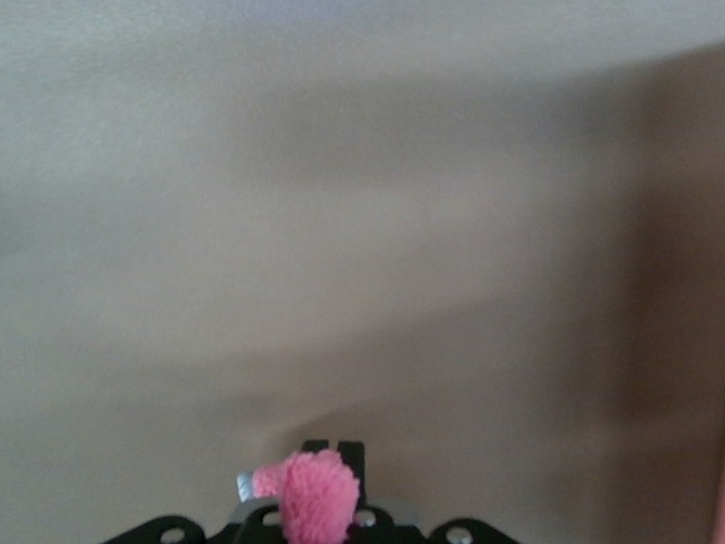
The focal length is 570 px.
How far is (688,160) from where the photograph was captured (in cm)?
19.8

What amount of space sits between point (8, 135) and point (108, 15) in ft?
0.156

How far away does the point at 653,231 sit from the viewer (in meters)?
0.206

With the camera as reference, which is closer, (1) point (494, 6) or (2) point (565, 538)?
(1) point (494, 6)

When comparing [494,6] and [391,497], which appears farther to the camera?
[391,497]

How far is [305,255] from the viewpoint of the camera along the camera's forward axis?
7.67 inches

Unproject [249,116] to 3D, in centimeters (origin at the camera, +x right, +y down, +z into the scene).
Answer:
(-3.5, -4.9, 17.9)

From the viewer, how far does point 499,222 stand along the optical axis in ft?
0.651

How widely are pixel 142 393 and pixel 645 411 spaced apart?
0.196 m

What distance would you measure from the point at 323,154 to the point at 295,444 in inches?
4.29

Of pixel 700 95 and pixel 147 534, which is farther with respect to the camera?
pixel 700 95

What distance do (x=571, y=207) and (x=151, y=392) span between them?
16.2cm

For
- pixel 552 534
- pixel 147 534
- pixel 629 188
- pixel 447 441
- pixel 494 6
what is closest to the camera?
pixel 147 534

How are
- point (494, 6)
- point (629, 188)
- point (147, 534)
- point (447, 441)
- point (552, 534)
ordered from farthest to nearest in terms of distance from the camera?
point (552, 534)
point (447, 441)
point (629, 188)
point (494, 6)
point (147, 534)

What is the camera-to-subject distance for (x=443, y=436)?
0.223 metres

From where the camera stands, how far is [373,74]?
0.179 metres

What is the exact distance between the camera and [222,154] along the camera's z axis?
0.596 feet

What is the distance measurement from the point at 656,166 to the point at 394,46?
101mm

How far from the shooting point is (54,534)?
218mm

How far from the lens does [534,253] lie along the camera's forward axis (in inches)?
8.01

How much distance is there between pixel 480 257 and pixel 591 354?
0.204 feet

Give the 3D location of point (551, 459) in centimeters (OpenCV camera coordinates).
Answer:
(7.7, 7.7, 23.2)

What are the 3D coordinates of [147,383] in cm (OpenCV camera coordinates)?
(-7.6, 3.9, 20.3)
